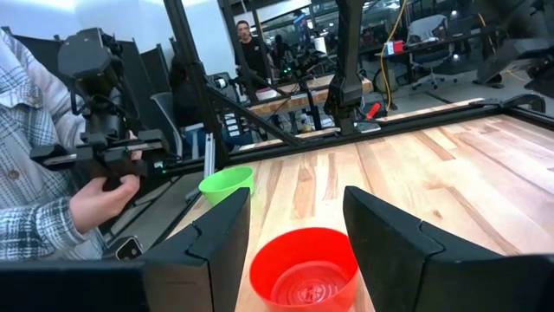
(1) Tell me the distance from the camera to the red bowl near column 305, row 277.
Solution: 13.4 inches
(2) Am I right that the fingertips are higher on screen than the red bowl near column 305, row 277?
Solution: yep
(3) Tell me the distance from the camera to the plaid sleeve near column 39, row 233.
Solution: 13.3 inches
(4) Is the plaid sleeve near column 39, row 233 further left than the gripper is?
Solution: yep
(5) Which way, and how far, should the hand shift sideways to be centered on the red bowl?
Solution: 0.9 inches to the right
